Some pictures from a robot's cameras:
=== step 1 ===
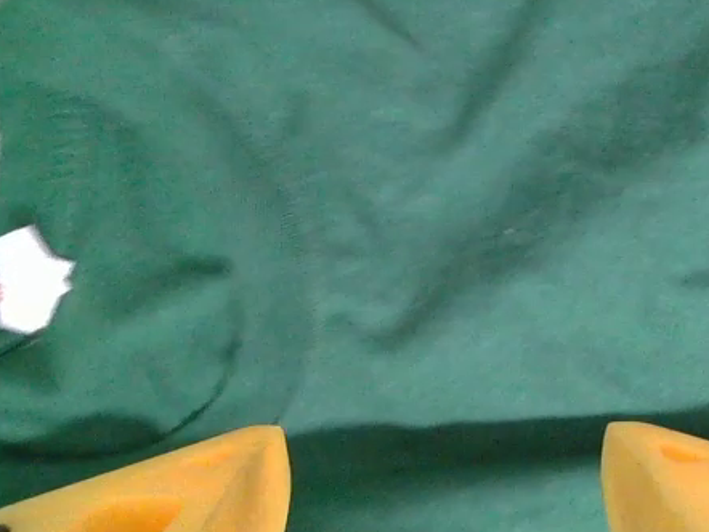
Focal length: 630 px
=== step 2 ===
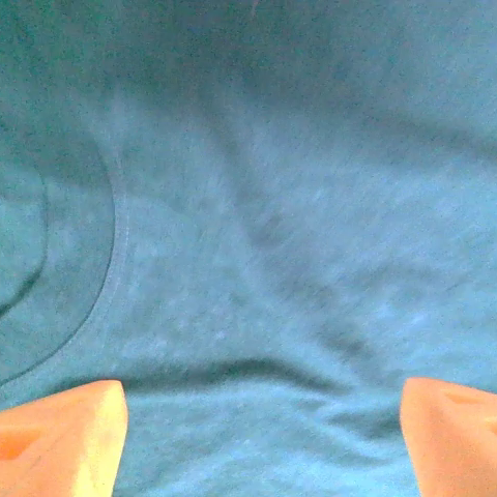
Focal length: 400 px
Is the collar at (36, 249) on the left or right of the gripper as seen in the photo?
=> left
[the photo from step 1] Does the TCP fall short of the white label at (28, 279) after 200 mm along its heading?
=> no
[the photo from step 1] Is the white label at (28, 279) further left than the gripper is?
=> yes
